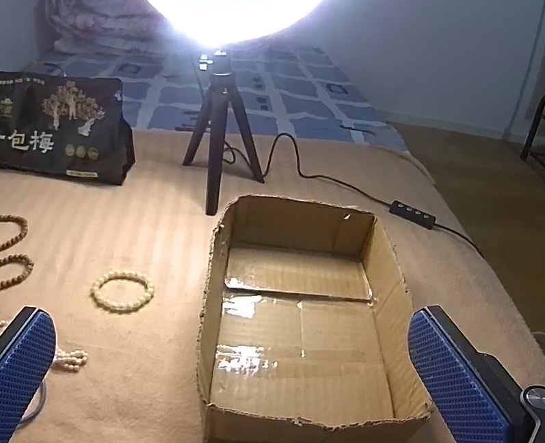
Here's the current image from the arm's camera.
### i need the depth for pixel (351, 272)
~45.9 cm

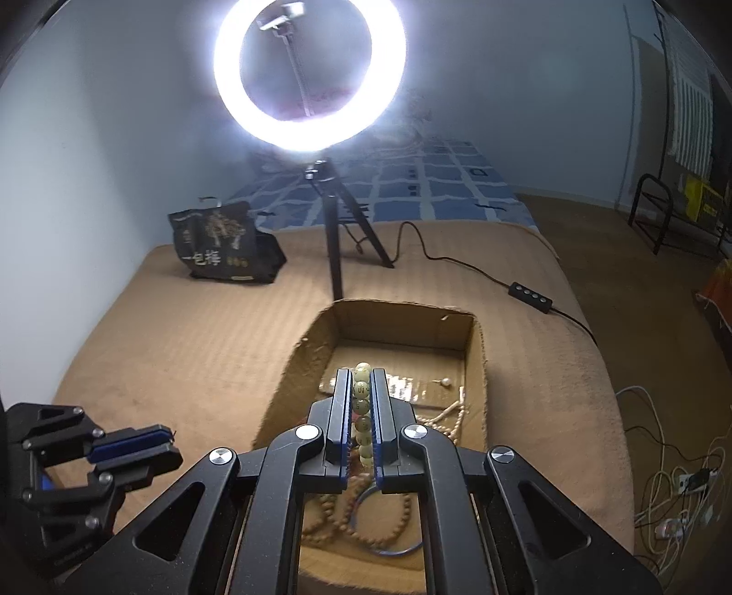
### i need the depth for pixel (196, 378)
~32.9 cm

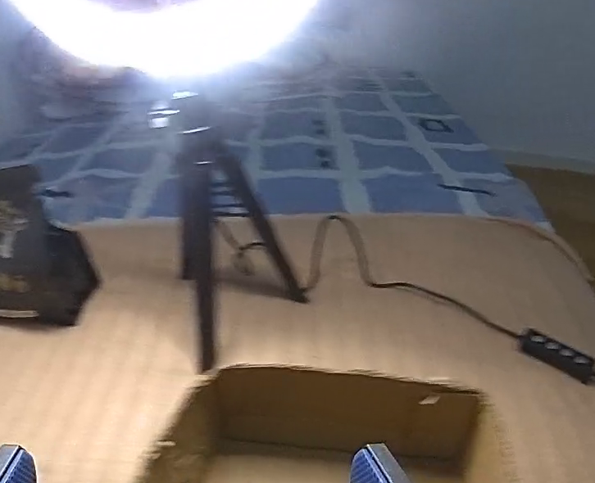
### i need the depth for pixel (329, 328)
~40.5 cm

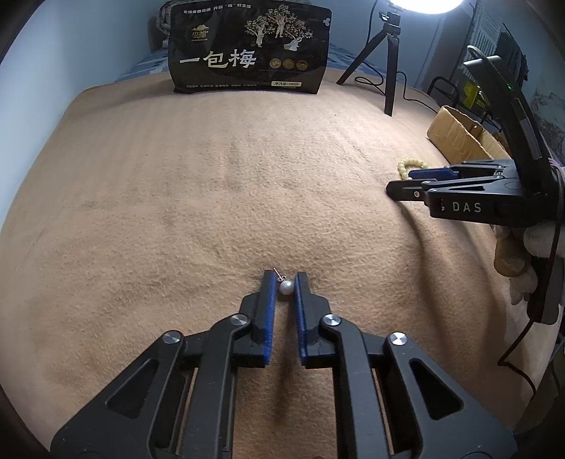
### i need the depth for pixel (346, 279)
~12.5 cm

